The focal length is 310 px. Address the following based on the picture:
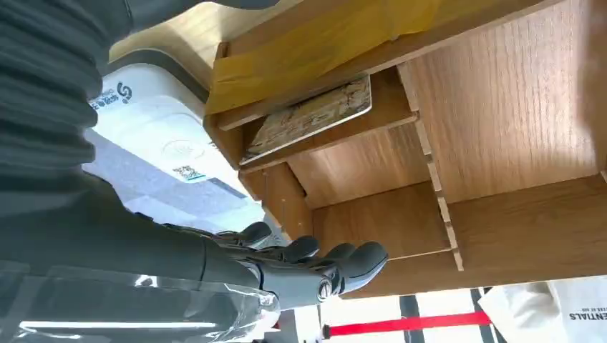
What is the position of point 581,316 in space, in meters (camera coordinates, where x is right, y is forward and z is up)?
(0.649, 0.719, -0.334)

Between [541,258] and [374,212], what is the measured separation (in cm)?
10.7

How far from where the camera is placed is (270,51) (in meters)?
0.168

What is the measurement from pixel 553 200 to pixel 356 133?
15.5cm

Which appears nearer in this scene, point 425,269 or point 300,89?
point 300,89

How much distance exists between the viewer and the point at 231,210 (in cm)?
230.8

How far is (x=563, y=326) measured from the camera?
0.727 m

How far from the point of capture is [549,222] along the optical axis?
199 millimetres

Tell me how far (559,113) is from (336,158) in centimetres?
13.3

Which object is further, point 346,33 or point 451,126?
point 451,126

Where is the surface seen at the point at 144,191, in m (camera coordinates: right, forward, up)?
(-1.031, 2.000, -0.114)

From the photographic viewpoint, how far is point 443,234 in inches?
7.91

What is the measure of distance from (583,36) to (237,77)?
0.174m

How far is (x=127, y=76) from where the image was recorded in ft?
0.612

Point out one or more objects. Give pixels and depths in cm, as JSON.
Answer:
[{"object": "card", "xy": [311, 115], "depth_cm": 12.3}, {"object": "white sensor", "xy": [154, 125], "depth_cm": 21.7}]

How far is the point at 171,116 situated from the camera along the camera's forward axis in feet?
0.691

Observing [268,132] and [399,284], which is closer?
[268,132]

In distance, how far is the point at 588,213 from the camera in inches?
7.57
